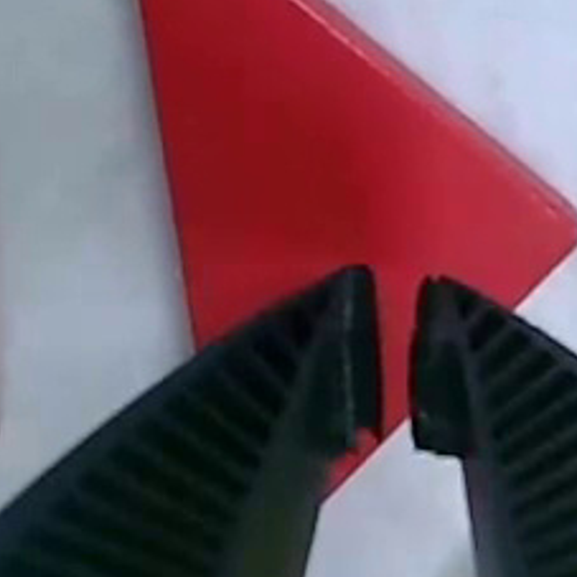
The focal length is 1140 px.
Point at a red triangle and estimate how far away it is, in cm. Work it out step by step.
Location: (283, 95)
Edge pixels: (181, 256), (363, 34)
Span in the image = √((363 − 181)² + (256 − 34)²) = 287 px
True span ≈ 3.5 cm
Distance = focal length × true span / span in the image = 1140 × 3.5 / 287 = 13.9 cm
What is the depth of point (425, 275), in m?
0.132
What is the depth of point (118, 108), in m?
0.142
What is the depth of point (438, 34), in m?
0.138
